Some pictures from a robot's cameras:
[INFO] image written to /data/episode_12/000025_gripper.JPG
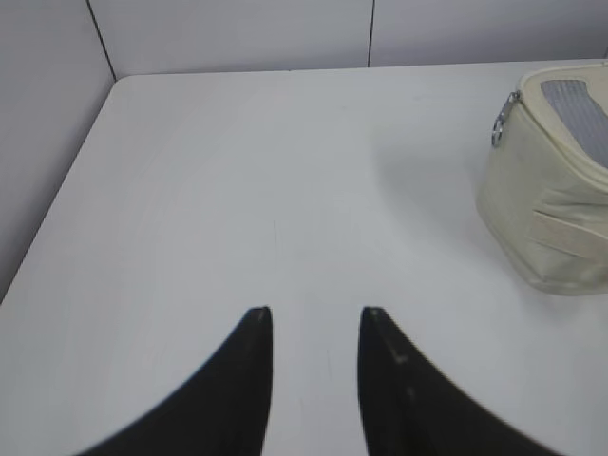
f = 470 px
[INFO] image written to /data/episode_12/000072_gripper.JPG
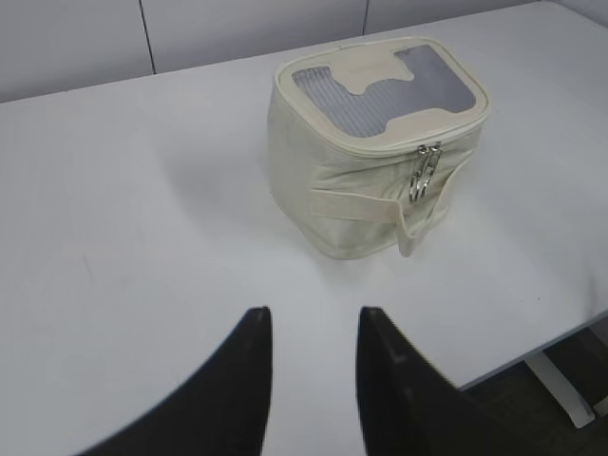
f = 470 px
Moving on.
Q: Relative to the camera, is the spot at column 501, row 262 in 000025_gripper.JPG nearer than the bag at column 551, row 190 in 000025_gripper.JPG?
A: No
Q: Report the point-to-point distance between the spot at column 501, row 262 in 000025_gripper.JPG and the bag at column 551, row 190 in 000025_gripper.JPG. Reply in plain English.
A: Estimated: 11.8 cm.
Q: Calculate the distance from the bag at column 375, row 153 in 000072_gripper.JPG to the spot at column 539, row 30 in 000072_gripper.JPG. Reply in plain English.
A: Straight line: 70.6 cm.
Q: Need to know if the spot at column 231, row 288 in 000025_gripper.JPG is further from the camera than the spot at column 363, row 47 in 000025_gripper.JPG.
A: No
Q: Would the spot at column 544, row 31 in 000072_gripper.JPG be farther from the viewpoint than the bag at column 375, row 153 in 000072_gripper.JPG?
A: Yes
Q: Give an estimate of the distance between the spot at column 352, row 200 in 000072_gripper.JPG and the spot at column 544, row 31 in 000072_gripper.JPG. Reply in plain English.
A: My estimate is 69.8 cm.
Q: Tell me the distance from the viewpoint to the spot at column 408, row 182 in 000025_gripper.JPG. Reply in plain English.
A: Somewhere near 53.0 cm.
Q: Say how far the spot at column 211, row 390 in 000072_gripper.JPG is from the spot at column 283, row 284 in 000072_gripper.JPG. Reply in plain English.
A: I get 36.0 cm.
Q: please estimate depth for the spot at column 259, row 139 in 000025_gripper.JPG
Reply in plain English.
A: The depth is 60.0 cm.
